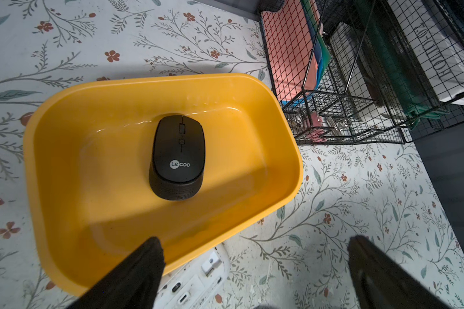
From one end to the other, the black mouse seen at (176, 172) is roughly 0.095 metres.
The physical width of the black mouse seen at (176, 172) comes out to 0.055 metres.
